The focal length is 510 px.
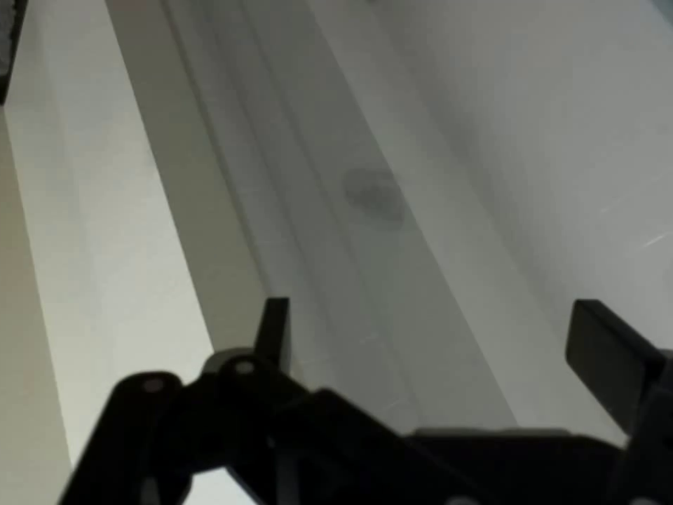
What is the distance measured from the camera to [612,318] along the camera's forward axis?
142 mm

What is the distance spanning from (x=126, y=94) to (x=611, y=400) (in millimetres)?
976

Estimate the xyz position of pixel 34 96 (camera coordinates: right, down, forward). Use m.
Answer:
(-0.823, -0.426, 1.412)

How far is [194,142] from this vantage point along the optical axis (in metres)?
0.912

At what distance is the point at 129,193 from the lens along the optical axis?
92.4 cm

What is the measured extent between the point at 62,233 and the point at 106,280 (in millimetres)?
307

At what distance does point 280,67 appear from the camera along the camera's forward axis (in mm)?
927

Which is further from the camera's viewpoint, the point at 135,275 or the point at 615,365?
the point at 135,275

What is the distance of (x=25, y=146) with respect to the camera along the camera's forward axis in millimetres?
1481

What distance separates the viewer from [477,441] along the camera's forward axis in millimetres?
95

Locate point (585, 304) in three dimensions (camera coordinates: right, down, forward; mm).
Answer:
(75, 16, 155)

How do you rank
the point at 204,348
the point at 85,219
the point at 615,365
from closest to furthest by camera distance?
the point at 615,365 < the point at 204,348 < the point at 85,219

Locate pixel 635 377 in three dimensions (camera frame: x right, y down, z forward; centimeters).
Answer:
(7.4, 3.1, 12.7)

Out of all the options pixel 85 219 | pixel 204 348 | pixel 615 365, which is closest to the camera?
pixel 615 365

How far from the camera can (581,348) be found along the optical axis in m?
0.153

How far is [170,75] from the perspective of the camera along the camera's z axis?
0.983 metres

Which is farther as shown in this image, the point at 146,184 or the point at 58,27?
the point at 58,27

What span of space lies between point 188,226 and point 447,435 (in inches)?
29.68

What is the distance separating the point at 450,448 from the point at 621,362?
65 millimetres

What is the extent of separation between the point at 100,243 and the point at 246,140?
14.66 inches

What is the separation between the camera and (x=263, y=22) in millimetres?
956

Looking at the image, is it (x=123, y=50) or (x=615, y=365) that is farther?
(x=123, y=50)

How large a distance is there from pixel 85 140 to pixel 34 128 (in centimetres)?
44.3
